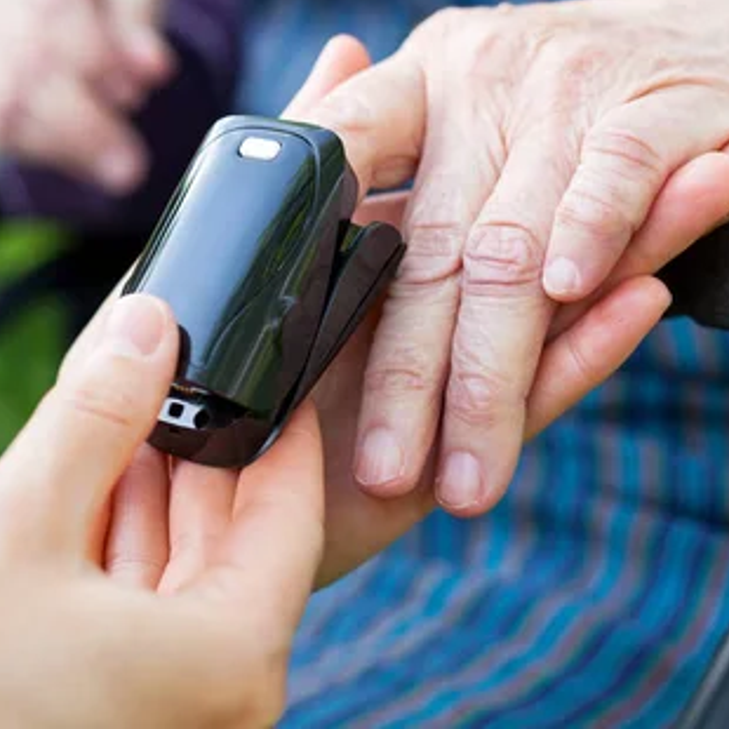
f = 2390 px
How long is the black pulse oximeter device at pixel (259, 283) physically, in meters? About 0.060 meters.
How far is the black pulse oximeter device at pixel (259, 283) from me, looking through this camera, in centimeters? About 40.7 centimeters.
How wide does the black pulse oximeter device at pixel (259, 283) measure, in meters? About 0.040 meters.
